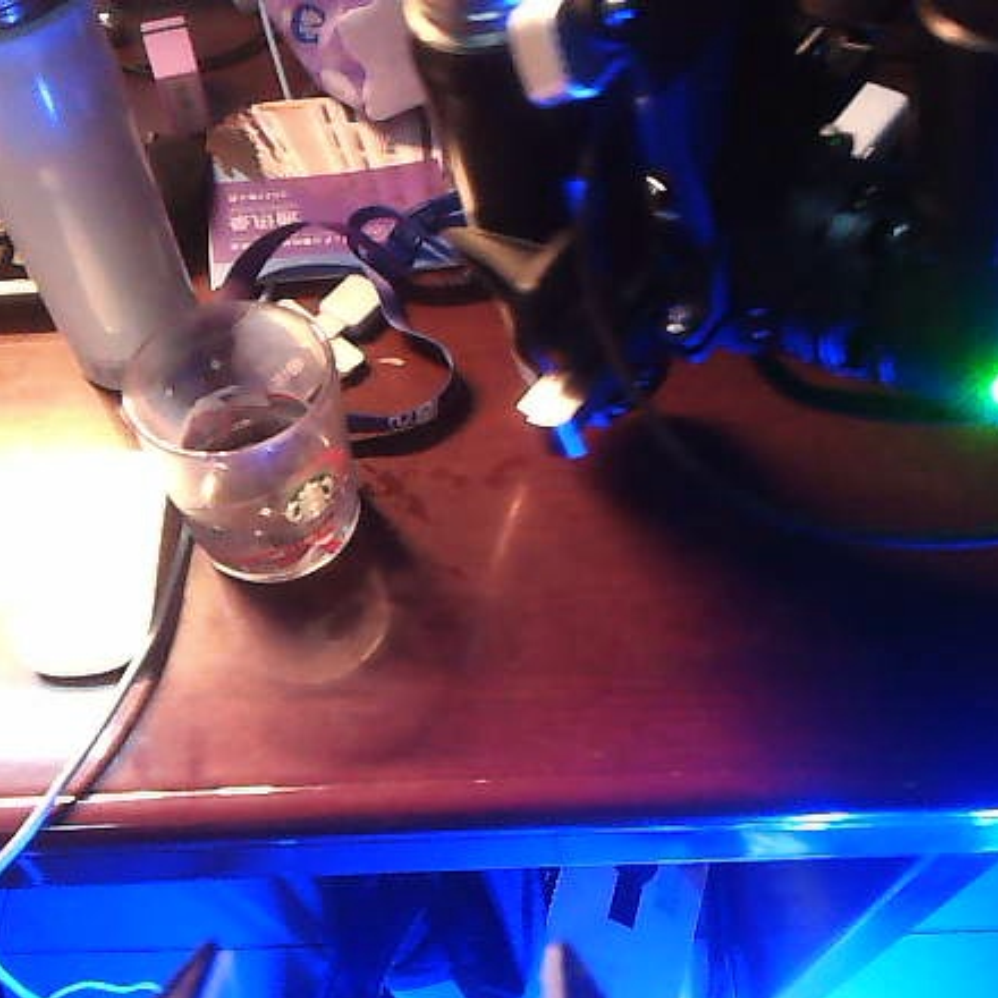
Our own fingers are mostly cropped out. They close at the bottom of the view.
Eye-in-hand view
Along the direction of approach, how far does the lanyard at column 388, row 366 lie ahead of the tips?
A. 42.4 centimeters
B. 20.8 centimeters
A. 42.4 centimeters
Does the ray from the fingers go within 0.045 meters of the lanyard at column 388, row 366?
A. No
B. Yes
A. No
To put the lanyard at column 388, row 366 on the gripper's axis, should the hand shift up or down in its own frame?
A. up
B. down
B. down
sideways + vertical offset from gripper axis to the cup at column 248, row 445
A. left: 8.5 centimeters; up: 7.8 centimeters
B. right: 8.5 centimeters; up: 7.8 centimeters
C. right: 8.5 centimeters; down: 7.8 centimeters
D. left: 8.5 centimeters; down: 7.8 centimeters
D. left: 8.5 centimeters; down: 7.8 centimeters
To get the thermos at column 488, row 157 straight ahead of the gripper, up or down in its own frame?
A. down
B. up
B. up
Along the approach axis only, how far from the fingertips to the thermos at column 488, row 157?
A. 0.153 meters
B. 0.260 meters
B. 0.260 meters
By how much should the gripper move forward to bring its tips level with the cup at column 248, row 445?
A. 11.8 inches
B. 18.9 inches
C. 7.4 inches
A. 11.8 inches
